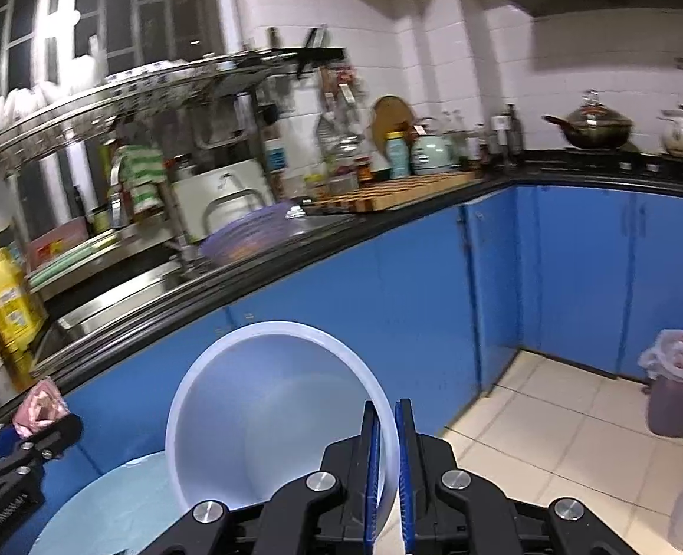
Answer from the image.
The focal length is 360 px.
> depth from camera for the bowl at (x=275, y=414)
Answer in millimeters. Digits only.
141
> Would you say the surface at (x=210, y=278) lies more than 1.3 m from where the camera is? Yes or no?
no
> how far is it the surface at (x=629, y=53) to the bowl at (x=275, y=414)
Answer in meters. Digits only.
1.834
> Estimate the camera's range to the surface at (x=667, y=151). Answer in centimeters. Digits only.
86.3
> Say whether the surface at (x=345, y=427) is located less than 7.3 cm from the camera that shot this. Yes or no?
no
